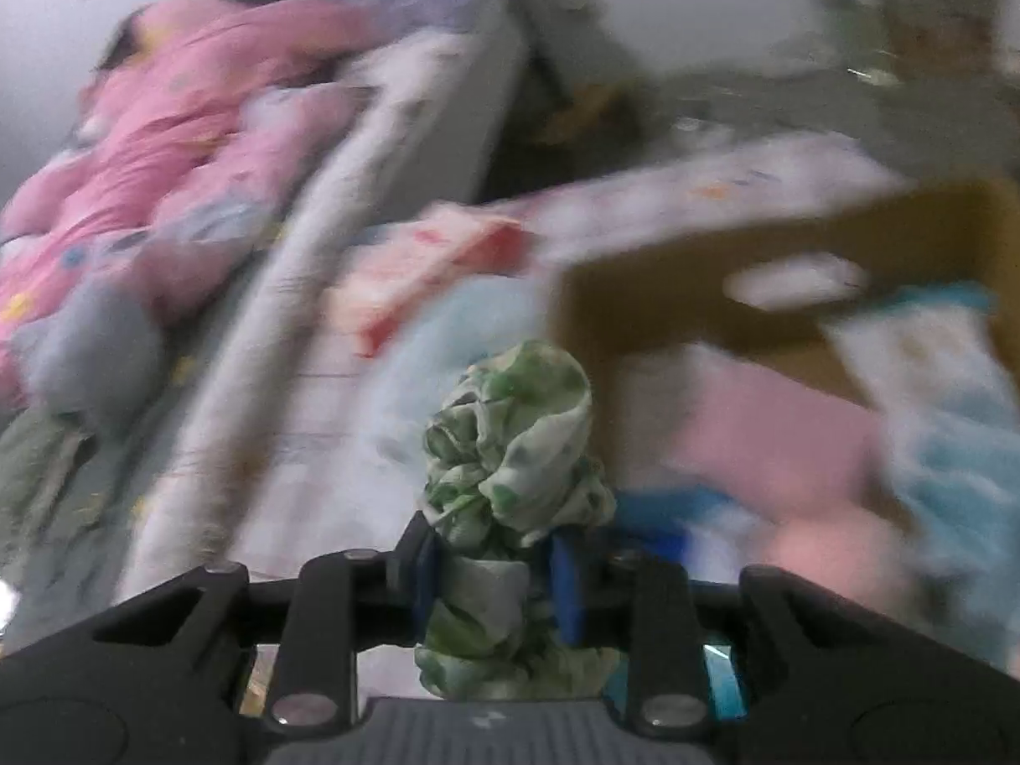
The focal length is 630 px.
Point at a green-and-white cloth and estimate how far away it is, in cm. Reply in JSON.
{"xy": [515, 471], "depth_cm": 11.6}
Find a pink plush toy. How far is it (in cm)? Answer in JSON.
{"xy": [846, 551], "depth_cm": 22.5}
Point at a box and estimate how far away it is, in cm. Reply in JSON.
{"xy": [664, 294], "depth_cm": 38.7}
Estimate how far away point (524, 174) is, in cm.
148.6
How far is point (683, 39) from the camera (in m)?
1.600
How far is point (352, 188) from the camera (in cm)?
82.2
